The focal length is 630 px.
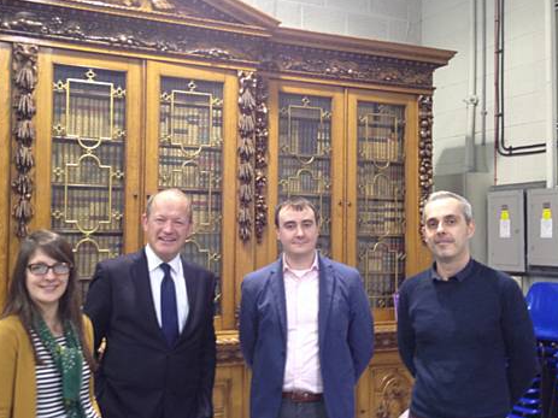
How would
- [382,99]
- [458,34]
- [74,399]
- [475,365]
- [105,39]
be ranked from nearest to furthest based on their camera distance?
1. [74,399]
2. [475,365]
3. [105,39]
4. [382,99]
5. [458,34]

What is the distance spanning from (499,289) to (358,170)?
6.09ft

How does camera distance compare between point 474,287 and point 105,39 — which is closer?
point 474,287

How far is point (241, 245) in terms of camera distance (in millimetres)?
3421

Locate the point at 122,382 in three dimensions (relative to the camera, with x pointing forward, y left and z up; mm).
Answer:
(2015, 507, -561)

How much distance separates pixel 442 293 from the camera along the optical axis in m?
2.09

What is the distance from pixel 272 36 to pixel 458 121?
1.77m

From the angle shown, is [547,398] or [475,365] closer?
[475,365]

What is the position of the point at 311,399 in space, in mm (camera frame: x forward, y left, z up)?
(2239, -114, -672)

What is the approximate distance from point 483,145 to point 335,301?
2.53 metres

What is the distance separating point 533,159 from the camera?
159 inches

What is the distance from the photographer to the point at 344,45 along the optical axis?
3.72 m

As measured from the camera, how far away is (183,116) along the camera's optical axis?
3337 mm

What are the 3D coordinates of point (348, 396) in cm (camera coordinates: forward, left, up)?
(225, -25, -67)

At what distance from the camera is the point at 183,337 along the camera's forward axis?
2088 mm

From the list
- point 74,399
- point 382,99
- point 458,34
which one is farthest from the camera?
point 458,34

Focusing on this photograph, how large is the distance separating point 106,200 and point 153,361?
52.5 inches

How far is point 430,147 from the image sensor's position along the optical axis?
397 cm

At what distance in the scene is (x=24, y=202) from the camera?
2.93 metres

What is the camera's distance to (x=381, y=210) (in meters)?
3.88

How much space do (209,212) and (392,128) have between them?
1314 millimetres

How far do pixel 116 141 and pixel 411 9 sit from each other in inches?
113
